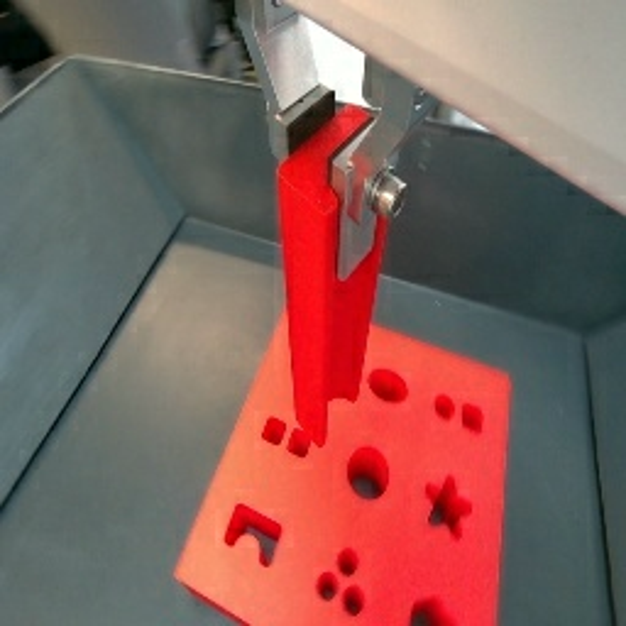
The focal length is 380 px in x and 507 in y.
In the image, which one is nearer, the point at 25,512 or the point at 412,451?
the point at 412,451

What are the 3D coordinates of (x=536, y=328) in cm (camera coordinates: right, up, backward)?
(27.2, -1.4, -44.6)

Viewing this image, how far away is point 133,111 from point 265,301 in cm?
26.4

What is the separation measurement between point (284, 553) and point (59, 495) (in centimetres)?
23.6

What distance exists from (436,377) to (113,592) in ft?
1.058

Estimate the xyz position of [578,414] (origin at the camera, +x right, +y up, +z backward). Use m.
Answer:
(0.282, -0.079, -0.391)

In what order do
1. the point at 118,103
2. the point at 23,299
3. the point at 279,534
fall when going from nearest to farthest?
the point at 279,534 < the point at 23,299 < the point at 118,103

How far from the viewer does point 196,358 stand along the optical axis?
0.441 metres

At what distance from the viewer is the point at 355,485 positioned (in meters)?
0.352

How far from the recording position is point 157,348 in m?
0.449

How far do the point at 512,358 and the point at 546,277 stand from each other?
0.077m

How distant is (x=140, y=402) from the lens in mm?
416

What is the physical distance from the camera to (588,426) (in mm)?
385

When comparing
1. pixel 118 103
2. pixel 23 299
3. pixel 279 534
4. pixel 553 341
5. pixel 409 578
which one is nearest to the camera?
pixel 409 578

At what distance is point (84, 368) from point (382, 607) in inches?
14.26

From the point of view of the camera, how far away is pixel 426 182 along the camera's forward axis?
1.395ft

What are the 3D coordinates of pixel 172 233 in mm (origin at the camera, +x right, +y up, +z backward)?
(-190, 85, -541)

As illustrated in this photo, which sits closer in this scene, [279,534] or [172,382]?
[279,534]

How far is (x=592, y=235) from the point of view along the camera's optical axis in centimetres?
38.8

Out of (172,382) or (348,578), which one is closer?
(348,578)

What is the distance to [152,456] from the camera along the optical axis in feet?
1.264

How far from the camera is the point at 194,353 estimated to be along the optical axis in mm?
444

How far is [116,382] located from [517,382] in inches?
17.48
